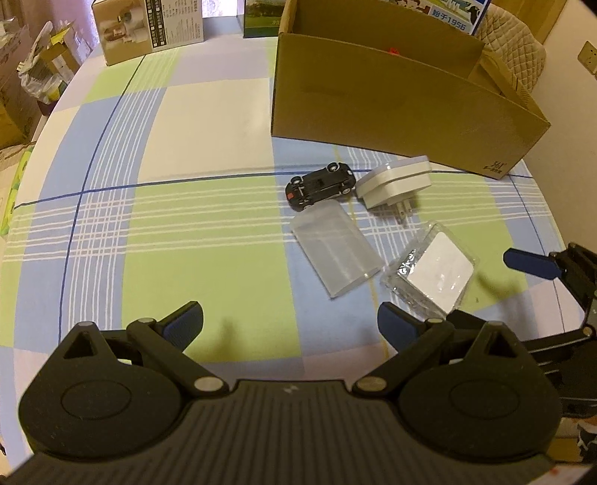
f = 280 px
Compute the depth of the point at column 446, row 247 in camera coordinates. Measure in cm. 21.3 cm.
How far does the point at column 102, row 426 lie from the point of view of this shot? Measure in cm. 3.7 cm.
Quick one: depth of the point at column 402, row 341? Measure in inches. 4.3 in.
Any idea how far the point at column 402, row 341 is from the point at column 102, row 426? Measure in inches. 4.5 in.
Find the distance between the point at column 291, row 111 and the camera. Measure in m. 0.261 m.
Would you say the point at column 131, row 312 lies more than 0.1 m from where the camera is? Yes.
